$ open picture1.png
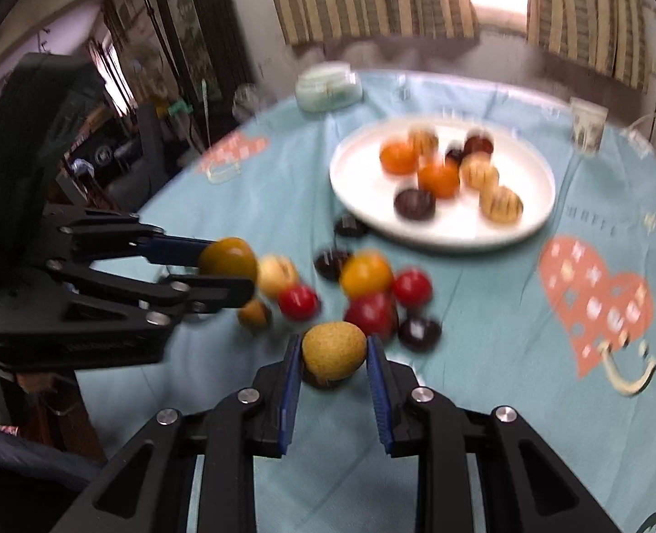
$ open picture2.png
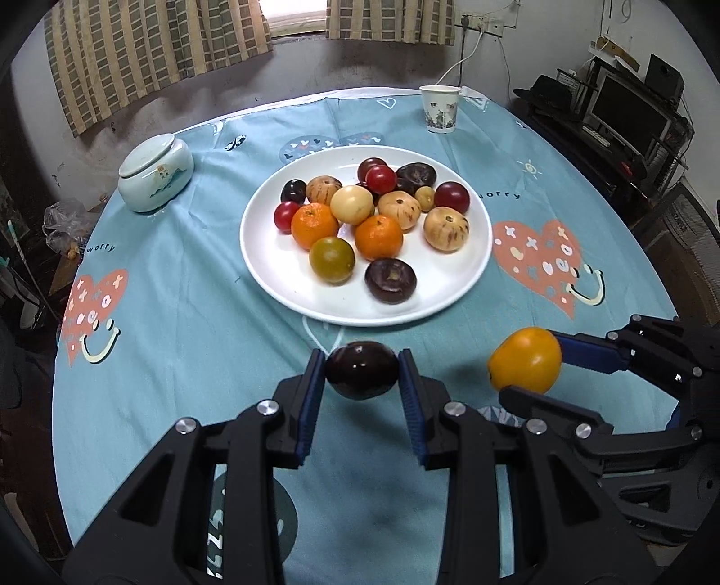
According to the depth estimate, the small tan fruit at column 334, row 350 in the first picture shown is 10.5cm from the camera.
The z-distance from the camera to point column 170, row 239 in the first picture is 14.9cm.
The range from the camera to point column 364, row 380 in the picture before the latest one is 18.7cm.
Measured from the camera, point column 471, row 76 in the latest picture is 88.2cm away.
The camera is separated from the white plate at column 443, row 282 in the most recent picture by 24.7cm.
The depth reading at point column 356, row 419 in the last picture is 19.3cm.
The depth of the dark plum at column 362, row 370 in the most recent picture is 10.9cm.
